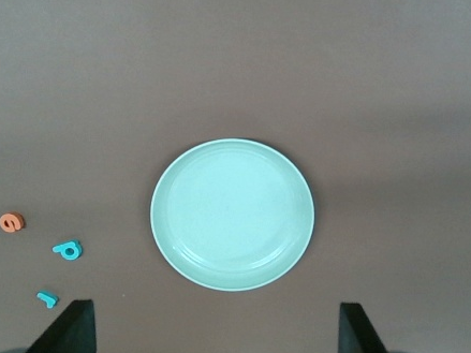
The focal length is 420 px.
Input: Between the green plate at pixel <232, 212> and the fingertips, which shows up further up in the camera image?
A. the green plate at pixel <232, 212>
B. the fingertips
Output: A. the green plate at pixel <232, 212>
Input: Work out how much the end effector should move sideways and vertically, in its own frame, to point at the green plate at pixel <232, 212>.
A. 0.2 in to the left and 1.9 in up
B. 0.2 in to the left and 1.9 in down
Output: B. 0.2 in to the left and 1.9 in down
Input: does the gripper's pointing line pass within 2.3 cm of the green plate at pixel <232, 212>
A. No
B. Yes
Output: A. No
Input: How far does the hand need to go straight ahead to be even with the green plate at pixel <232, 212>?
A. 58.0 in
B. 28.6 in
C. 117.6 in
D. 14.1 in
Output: D. 14.1 in
